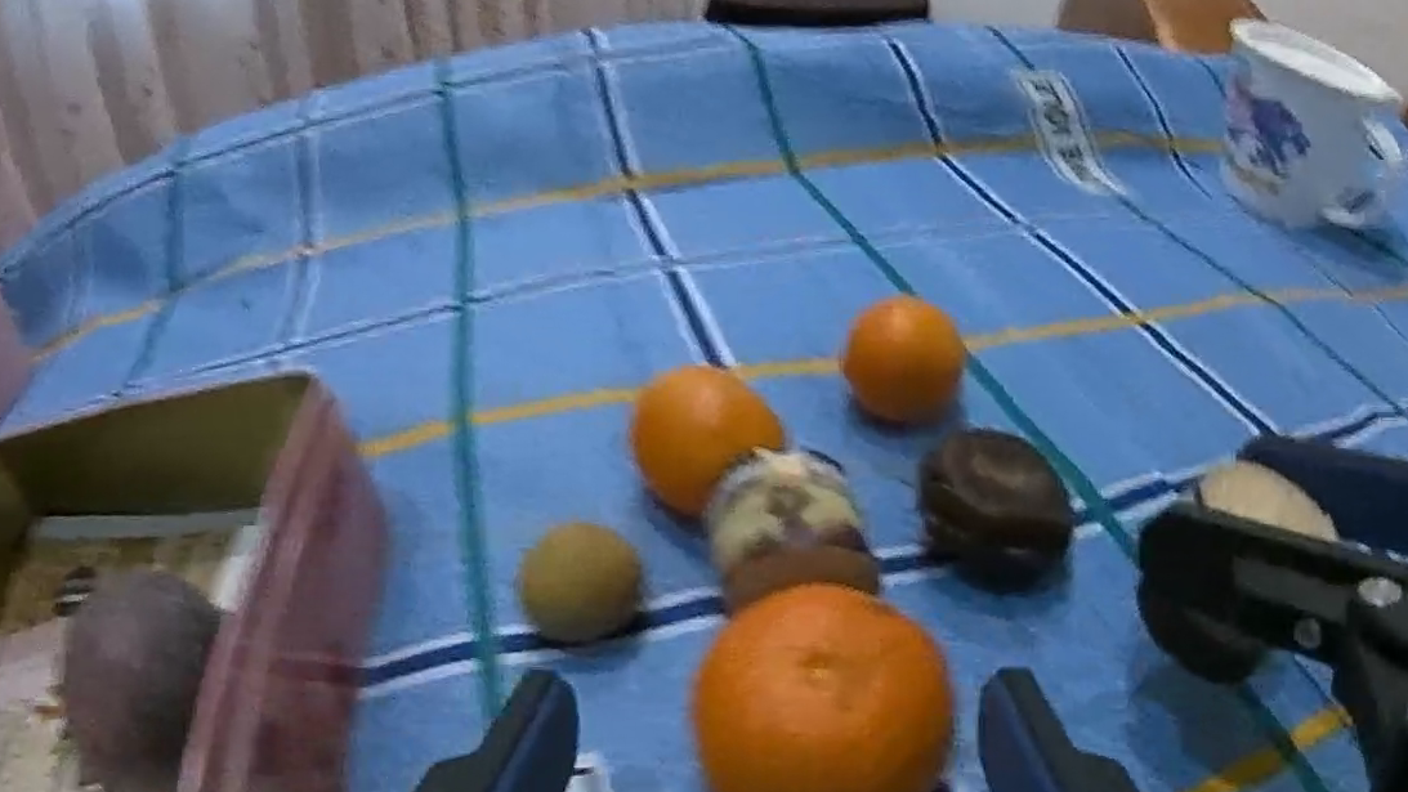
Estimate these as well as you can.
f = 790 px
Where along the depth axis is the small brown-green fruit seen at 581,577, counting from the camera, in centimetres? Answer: approx. 15.9 cm
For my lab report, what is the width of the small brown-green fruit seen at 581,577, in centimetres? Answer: approx. 2.6 cm
